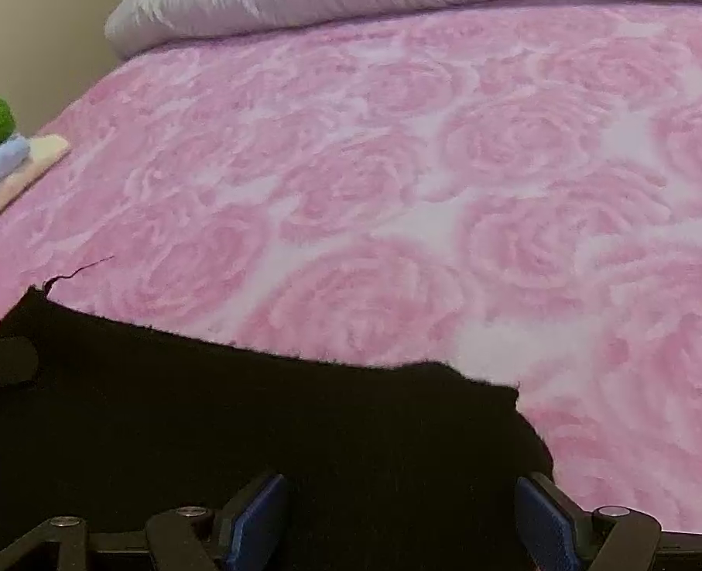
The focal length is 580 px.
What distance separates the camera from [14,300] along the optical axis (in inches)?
17.68

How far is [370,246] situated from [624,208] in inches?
5.74

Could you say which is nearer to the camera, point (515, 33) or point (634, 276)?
point (634, 276)

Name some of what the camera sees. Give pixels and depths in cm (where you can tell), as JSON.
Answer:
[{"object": "bed", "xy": [558, 213], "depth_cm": 30.6}, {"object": "black garment", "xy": [218, 452]}]

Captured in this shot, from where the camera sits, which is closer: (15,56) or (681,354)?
(681,354)

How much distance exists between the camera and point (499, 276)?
280 millimetres

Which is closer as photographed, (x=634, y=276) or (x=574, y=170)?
(x=634, y=276)

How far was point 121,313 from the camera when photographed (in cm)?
37.1

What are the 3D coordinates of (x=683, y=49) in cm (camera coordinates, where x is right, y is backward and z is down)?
(27.7, -41.3, -21.2)

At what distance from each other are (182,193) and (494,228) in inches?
11.31

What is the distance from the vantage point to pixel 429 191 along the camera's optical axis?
36.2cm

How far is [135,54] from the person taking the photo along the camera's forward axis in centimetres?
104.1

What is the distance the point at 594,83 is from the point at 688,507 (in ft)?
1.149

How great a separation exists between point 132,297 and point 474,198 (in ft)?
0.763

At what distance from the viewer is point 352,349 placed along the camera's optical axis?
276mm

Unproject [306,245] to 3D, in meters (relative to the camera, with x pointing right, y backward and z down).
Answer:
(-0.027, -0.360, -0.025)

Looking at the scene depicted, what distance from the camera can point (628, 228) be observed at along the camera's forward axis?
27.8 centimetres

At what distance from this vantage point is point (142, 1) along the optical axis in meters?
0.948
